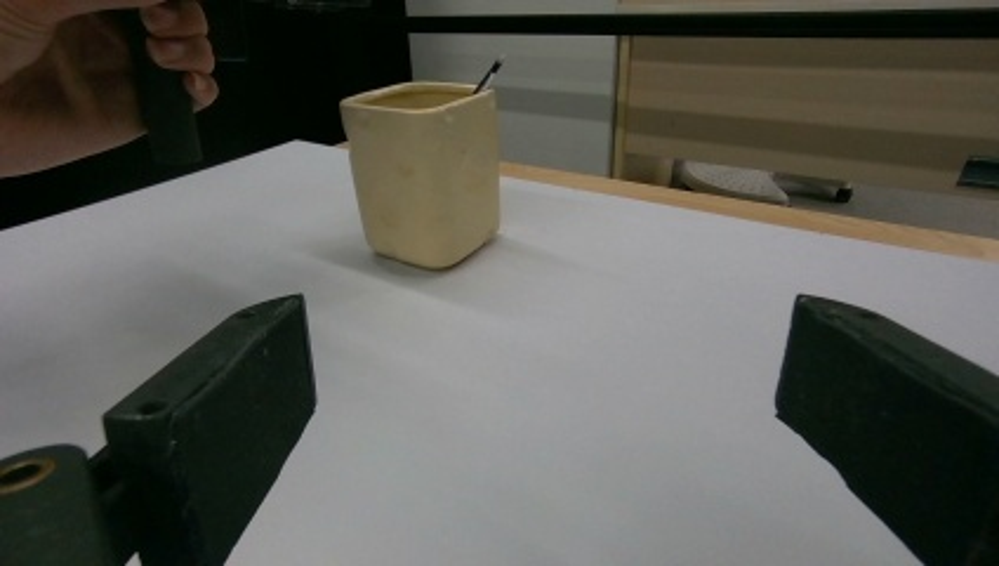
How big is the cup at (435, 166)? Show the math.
Physical size ≈ 13.7 cm
Edge pixels: (419, 82), (455, 265)
Size in the image = √((455 - 419)² + (265 - 82)²) = 187 px
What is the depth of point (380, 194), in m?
0.335
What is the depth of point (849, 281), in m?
0.316
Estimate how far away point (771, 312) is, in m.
0.294
